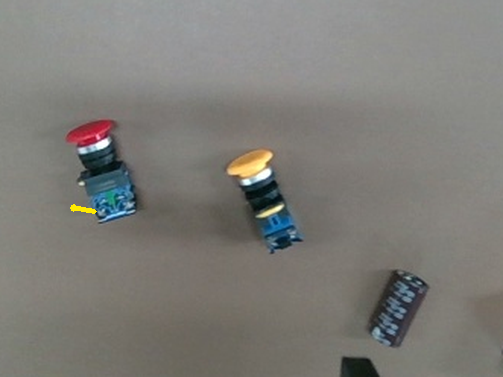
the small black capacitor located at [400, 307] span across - 0.032 m
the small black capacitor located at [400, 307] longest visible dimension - 0.067 m
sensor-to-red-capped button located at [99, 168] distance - 0.470 m
